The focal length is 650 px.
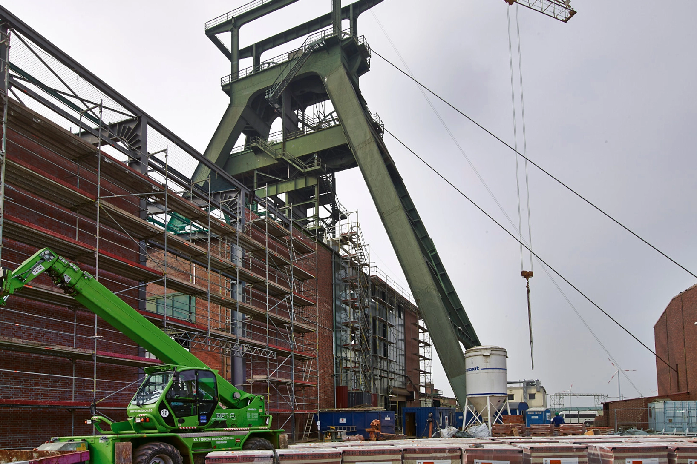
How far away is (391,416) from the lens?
26480 millimetres

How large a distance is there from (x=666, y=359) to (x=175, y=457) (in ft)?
95.9

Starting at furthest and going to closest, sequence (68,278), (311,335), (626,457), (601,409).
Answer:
(601,409) → (311,335) → (68,278) → (626,457)

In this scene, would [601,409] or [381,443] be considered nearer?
[381,443]

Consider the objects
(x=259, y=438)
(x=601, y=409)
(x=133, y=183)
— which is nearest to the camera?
(x=259, y=438)

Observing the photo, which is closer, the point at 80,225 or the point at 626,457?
the point at 626,457

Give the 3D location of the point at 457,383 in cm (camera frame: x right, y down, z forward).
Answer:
(457, 635, 2696)

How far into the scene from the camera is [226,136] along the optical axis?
32.5 metres

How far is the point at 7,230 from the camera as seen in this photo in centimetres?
1484

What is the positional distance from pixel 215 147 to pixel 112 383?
17.0 meters

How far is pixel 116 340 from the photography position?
1803cm

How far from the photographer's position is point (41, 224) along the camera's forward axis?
53.7 feet

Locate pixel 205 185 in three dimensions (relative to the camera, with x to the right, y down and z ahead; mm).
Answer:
(-7153, -2320, 32478)

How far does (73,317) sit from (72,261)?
1.47 metres

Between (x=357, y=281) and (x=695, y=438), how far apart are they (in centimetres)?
2306

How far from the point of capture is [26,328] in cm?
1544

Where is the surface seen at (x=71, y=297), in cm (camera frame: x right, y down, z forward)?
(-654, 155, 1526)

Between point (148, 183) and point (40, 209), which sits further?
point (148, 183)

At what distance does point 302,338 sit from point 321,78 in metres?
12.4

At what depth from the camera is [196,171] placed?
101ft

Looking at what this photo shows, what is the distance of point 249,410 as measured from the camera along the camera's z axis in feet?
53.3

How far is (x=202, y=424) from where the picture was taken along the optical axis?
14571 mm

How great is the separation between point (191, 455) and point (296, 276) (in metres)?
16.0
